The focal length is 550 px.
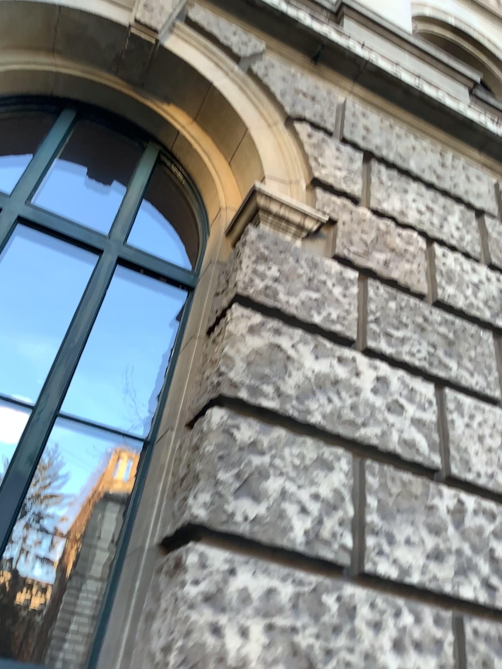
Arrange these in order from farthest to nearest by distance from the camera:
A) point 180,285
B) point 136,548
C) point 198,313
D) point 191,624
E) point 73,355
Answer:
point 180,285, point 198,313, point 73,355, point 136,548, point 191,624

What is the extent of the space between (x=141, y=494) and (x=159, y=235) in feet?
9.28

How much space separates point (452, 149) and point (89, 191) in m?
2.82

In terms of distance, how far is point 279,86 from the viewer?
11.5ft

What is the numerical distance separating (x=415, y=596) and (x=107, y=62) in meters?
3.26

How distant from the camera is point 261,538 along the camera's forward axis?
1.92 metres

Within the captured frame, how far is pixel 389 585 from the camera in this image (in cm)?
206

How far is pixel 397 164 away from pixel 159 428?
2.28 m

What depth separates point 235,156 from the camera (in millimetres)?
3377

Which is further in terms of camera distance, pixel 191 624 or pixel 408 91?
pixel 408 91

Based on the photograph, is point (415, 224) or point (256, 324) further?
point (415, 224)

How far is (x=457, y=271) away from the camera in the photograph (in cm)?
324

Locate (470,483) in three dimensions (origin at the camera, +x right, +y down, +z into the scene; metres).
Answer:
(0.98, 0.69, 2.47)

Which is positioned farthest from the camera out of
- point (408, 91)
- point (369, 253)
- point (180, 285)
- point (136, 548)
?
point (408, 91)

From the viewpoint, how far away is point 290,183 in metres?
3.12

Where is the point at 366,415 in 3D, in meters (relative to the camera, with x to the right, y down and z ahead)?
(0.50, 0.38, 2.40)

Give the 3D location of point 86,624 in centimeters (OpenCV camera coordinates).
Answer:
(-63, 114, 214)

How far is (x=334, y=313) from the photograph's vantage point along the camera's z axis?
2.63 metres

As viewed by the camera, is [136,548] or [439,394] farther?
[439,394]

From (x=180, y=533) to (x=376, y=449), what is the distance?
2.96 ft

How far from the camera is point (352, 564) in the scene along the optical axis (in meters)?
2.03

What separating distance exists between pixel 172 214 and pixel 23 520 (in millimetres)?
2821

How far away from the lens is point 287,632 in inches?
70.2
